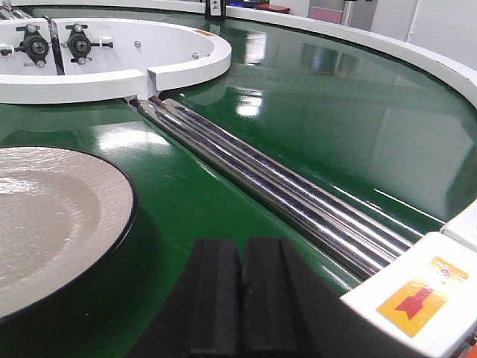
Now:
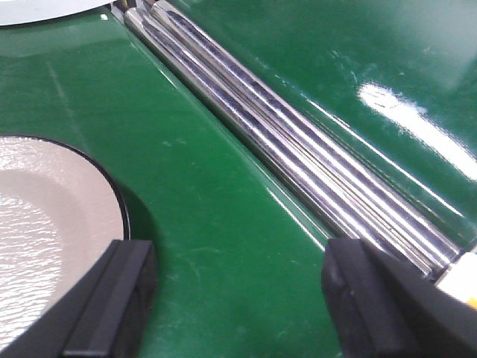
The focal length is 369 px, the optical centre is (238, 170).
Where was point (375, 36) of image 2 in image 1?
[339, 126]
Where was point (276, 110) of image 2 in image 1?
[261, 163]
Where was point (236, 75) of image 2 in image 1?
[228, 142]
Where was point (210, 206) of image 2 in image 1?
[205, 215]
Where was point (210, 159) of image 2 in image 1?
[205, 187]
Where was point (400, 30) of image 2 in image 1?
[359, 124]
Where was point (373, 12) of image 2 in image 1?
[336, 114]
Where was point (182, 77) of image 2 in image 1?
[183, 142]
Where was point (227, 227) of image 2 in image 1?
[220, 229]
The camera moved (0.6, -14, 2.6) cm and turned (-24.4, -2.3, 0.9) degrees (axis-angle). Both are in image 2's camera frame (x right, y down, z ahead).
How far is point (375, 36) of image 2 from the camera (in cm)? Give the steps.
Match in image 1: (339, 126)
Lens distortion: small
With the camera's turn undone = (339, 126) rotated by (24.4, 2.3, -0.9) degrees = (371, -58)
Parallax in y = -58 - 36 = -94 px
Pixels from centre = -58 - 170 = -228 px
Depth = (focal length · move down - pixels from centre · move ahead) / parallax = (369 · (-14) - (-228) · 2.6) / (-94) = (-5166 - (-592.8)) / (-94) = -4573.2 / (-94) = 48.7 cm
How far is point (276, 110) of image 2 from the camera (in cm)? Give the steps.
Match in image 1: (261, 163)
Lens distortion: small
With the camera's turn undone = (261, 163) rotated by (24.4, 2.3, -0.9) degrees = (278, -7)
Parallax in y = -7 - 110 = -117 px
Pixels from centre = -7 - 170 = -177 px
Depth = (focal length · move down - pixels from centre · move ahead) / parallax = (369 · (-14) - (-177) · 2.6) / (-117) = (-5166 - (-460.2)) / (-117) = -4705.8 / (-117) = 40.2 cm
